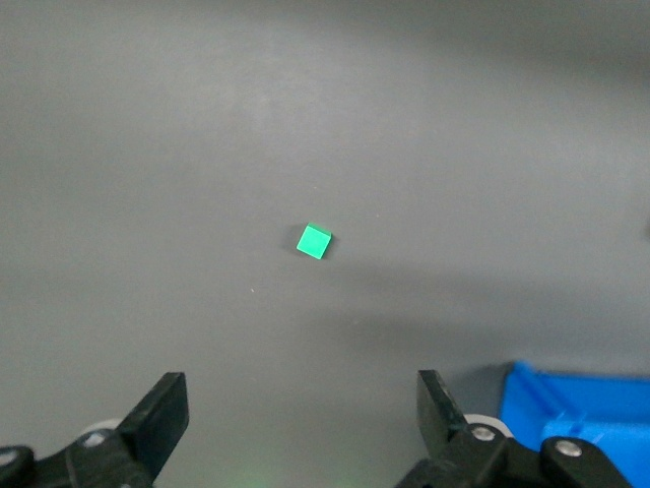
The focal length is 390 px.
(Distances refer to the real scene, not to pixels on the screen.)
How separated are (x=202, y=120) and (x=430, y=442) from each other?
1.673ft

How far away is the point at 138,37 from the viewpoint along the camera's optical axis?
51.3 centimetres

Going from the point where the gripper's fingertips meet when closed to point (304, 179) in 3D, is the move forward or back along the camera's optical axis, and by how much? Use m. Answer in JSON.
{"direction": "forward", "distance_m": 0.382}

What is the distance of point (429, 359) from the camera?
0.600 metres

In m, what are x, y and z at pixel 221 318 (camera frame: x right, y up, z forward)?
(-0.161, -0.107, 0.597)

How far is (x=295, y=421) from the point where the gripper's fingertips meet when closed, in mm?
517

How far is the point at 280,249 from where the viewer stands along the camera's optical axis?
0.570 m

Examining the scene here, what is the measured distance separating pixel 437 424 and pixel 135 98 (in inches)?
22.29

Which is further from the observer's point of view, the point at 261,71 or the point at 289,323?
the point at 289,323

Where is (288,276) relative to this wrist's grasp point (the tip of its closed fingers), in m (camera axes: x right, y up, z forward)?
(-0.047, 0.022, 0.415)

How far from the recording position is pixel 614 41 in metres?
0.494

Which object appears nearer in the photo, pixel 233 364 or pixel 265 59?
pixel 265 59

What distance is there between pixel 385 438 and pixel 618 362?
0.373 metres

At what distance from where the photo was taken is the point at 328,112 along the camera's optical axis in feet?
1.724

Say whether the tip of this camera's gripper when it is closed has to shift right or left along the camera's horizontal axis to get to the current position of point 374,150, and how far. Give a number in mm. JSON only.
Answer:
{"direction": "right", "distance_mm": 73}

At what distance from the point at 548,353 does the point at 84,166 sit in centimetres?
73.2

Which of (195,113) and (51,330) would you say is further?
(51,330)

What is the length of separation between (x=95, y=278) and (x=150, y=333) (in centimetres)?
11.7

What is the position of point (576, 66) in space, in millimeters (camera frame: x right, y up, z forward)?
(319, 234, 502)

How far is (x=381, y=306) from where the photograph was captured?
584 millimetres

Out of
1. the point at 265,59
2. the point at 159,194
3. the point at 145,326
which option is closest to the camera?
the point at 265,59

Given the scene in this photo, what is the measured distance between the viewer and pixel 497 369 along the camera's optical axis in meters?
0.599

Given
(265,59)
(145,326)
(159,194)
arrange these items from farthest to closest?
(145,326), (159,194), (265,59)

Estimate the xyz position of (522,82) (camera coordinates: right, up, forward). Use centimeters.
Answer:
(25.3, 21.5, 50.8)

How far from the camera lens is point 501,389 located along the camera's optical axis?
606mm

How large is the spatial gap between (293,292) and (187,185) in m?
0.214

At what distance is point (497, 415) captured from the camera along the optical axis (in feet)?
2.021
